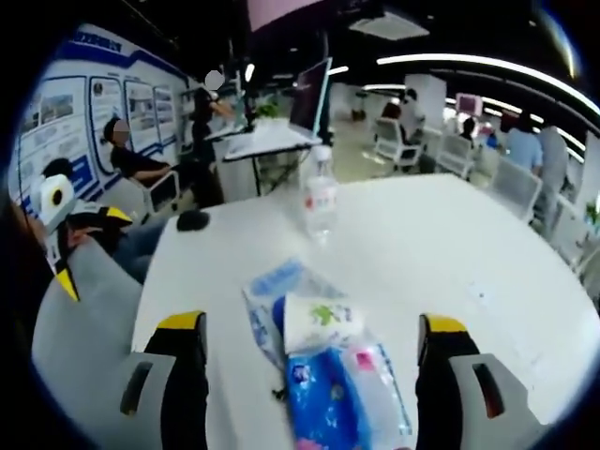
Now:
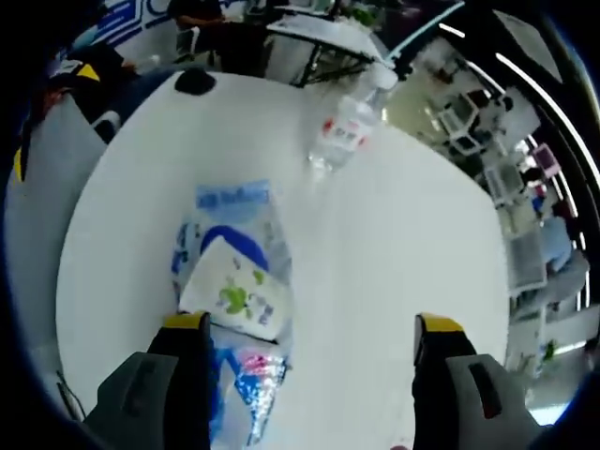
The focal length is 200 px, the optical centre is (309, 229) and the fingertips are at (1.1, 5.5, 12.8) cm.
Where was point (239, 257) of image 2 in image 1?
[309, 298]
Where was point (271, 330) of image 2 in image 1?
[357, 323]
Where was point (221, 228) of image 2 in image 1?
[282, 297]
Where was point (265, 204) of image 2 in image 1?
[303, 270]
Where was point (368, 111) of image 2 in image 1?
[327, 179]
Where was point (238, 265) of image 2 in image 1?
[312, 299]
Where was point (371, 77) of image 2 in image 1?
[315, 157]
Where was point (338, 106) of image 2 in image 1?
[308, 186]
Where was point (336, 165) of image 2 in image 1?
[330, 226]
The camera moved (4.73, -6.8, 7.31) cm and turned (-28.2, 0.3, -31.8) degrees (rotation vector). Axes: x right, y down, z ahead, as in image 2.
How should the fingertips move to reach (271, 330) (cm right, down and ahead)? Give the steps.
Match in image 1: (357, 323)
Lens distortion: small
Without the rotation = (357, 323) rotated by (28.2, -0.3, 31.8) degrees = (325, 232)
Disparity in y = 232 − 330 = -98 px
Pixels from centre = 232 − 229 = 3 px
Depth = (focal length × move down − pixels from centre × move ahead) / disparity = (200 × (-6.8) − 3 × 7.31) / (-98) = (-1360 − 21.93) / (-98) = -1381.93 / (-98) = 14.1 cm
Right of the camera ≈ -3.0 cm
Down from the camera ≈ 8.0 cm
Offset = (right, down, depth) − fingertips = (-3.0, 8.0, 14.1) − (1.1, 5.5, 12.8) = (-4.1, 2.5, 1.3) cm
If I closed now, would that point be between the fingertips? no
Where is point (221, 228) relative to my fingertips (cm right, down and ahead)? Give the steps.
Match in image 1: (282, 297)
Lens distortion: small
Without the rotation = (282, 297) rotated by (28.2, -0.3, 31.8) degrees = (277, 177)
Disparity in x = 277 − 221 = 56 px
Pixels from centre = 277 − 309 = -32 px
Depth = (focal length × move right − pixels from centre × move ahead) / disparity = (200 × 4.73 − (-32) × 7.31) / 56 = (946 − (-233.92)) / 56 = 1179.92 / 56 = 21.1 cm
Right of the camera ≈ -10.0 cm
Down from the camera ≈ -0.1 cm
Offset = (right, down, depth) − fingertips = (-10.0, -0.1, 21.1) − (1.1, 5.5, 12.8) = (-11.1, -5.6, 8.3) cm
If I closed now, would that point be between the fingertips? no
